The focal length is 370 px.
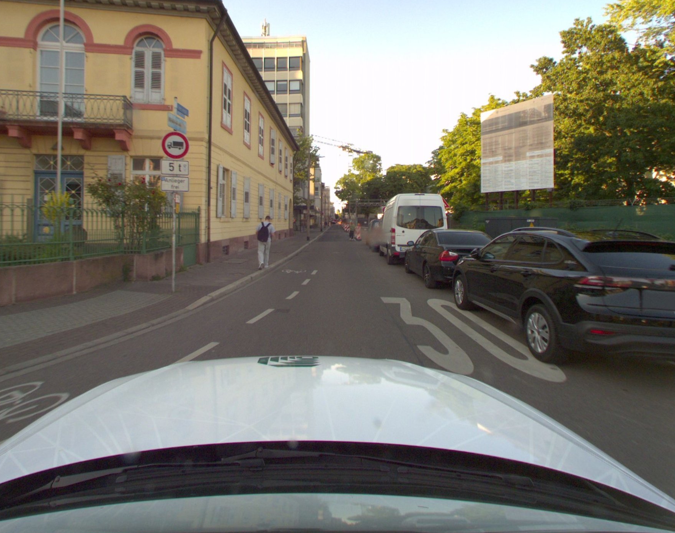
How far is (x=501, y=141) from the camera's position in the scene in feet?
91.4

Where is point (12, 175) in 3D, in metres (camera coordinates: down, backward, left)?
(-2.78, -10.23, 10.42)

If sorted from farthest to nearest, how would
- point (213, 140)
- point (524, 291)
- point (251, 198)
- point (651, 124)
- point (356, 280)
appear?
point (651, 124) → point (251, 198) → point (213, 140) → point (356, 280) → point (524, 291)

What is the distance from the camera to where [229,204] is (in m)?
15.3

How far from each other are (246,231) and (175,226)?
823 centimetres

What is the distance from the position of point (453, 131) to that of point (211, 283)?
1907 inches

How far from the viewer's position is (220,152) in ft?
45.3

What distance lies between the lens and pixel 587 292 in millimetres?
4162

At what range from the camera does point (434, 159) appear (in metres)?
55.8

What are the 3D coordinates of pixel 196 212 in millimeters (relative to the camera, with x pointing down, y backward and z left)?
(-1785, -11925, 4826)

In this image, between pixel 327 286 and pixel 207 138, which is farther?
pixel 207 138

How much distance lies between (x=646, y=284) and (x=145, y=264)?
887cm

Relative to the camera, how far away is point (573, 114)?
101 ft

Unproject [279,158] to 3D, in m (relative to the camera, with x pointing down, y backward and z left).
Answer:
(-8.48, -28.53, 4.71)

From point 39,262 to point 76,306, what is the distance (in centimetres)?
119

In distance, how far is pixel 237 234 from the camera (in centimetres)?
1689

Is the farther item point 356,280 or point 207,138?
point 207,138

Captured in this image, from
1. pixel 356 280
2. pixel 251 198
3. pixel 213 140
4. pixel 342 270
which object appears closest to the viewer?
pixel 356 280

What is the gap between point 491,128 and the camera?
1116 inches

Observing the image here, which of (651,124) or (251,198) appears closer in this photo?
(251,198)

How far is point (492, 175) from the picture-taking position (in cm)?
2867

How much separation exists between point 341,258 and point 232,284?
766cm

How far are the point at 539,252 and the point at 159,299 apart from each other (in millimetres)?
6253
